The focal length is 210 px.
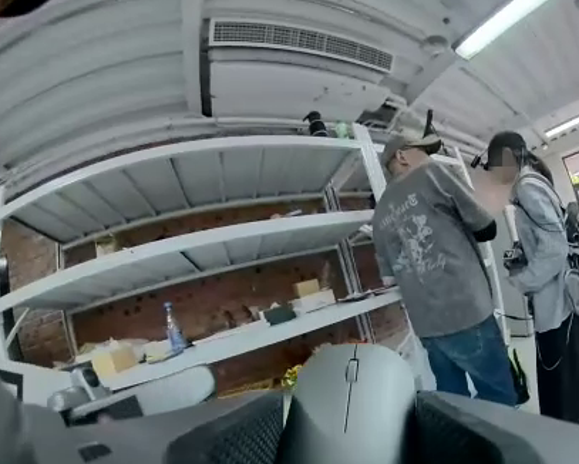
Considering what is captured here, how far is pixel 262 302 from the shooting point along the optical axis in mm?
1460

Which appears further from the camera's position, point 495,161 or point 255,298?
point 255,298

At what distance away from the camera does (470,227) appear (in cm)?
59.7

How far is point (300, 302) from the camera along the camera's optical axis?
3.559 ft

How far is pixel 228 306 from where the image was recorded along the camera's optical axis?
141.9 cm

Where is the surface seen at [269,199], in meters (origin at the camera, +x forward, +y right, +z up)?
(1.623, -0.145, 0.230)

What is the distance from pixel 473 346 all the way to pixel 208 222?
168.1cm

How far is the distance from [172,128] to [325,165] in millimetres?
1231

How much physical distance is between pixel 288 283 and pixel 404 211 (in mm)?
1004

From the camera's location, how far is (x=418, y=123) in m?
1.99

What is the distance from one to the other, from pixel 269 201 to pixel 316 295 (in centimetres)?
81.1

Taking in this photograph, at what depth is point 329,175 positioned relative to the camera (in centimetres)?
149.6

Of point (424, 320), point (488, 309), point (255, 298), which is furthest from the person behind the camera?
point (255, 298)

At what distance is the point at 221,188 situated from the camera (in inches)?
54.66

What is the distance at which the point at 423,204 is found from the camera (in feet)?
2.29

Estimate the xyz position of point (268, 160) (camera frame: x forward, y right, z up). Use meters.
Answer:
(1.216, -0.122, 0.389)

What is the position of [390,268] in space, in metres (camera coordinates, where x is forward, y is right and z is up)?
(0.896, 0.456, -0.155)

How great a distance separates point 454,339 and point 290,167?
123.2 cm

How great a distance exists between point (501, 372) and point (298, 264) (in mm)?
1374

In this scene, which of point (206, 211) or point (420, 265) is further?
point (206, 211)

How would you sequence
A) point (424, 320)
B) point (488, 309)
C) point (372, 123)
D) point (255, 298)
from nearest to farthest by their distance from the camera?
point (488, 309)
point (424, 320)
point (255, 298)
point (372, 123)

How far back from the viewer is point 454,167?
4.697 feet

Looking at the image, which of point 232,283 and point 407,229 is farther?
point 232,283
